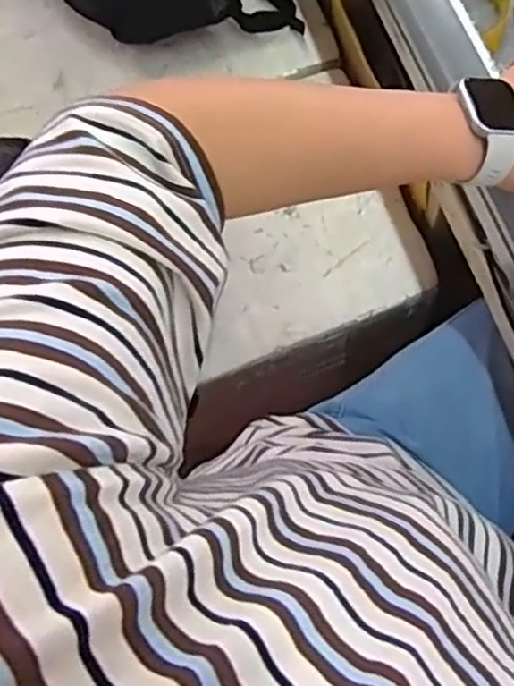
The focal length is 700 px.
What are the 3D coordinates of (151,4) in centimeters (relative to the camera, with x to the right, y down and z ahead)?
(-11.5, -37.1, 73.8)

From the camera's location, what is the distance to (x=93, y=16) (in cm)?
75.1

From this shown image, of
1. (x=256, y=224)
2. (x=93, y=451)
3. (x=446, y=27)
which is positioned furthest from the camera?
(x=256, y=224)

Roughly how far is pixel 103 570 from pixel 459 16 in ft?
1.475

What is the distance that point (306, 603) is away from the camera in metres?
0.255

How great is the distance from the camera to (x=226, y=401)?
76.1 centimetres

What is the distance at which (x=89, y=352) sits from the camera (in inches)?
9.98

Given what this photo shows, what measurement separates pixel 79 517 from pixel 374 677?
0.110m

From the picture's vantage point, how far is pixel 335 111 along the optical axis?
360mm

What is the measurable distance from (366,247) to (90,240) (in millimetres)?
444

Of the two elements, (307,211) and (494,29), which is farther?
(307,211)

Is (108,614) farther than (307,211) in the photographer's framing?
No

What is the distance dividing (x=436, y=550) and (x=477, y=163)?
0.198 meters

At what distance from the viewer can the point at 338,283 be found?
0.691 meters

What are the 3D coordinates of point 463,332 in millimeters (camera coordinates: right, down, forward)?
(185, -11, 611)

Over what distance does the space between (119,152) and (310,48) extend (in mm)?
504

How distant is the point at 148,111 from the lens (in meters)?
0.330

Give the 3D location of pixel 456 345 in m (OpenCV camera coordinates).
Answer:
(0.175, 0.000, 0.601)

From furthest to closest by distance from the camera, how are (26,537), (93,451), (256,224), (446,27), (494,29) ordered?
(256,224)
(494,29)
(446,27)
(93,451)
(26,537)

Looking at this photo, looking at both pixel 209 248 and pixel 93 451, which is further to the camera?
pixel 209 248

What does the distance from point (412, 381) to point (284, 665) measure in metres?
0.372

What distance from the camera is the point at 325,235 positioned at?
0.702 m

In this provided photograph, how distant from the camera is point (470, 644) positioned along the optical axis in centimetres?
28.2
